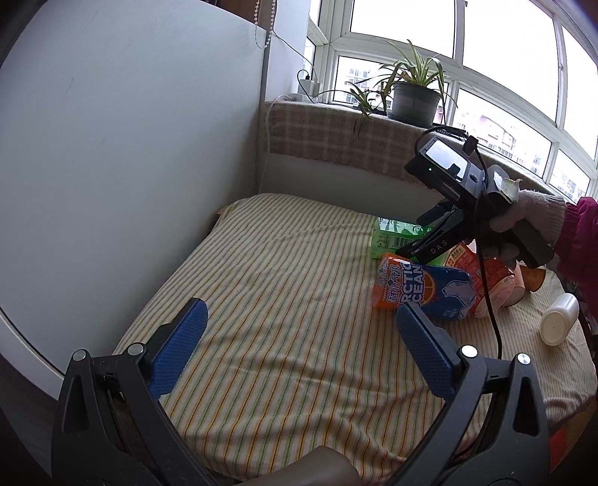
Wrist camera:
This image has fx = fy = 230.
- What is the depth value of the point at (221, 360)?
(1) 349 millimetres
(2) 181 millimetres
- (2)
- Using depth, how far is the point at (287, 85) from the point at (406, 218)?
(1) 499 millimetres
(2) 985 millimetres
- (1)
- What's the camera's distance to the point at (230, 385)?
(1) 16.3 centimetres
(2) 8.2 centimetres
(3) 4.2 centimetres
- (1)
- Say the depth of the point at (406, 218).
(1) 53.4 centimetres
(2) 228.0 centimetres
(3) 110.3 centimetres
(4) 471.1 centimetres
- (1)
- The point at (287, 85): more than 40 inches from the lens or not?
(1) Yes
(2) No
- (2)
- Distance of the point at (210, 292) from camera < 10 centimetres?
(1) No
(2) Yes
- (1)
